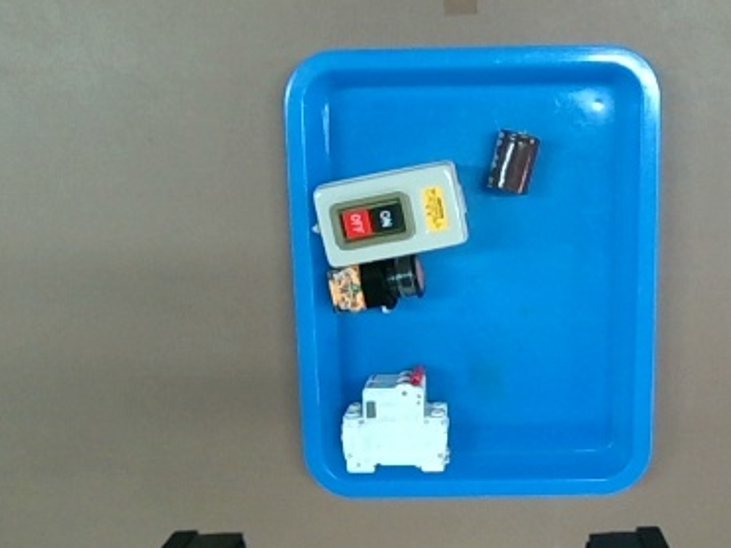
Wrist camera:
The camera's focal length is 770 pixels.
Query: Camera-to-spot at [310, 28] range? Tell me briefly.
Result: The camera is 56.1 cm from the spot at [310, 28].
Query: What's the depth to the spot at [706, 280]? Tell me briefly.
Result: The depth is 55.1 cm.
Query: How far apart are the spot at [310, 28] and the spot at [219, 391] in real space, point to point? Tell me briefly.
Result: About 28.5 cm, straight-line.
Query: If I'm looking through this camera, how far away is the spot at [265, 148]? Tell me briefly.
Result: It's 58.1 cm away.
Query: The spot at [560, 379] — depth? Tell me briefly.
Result: Close to 57.8 cm.
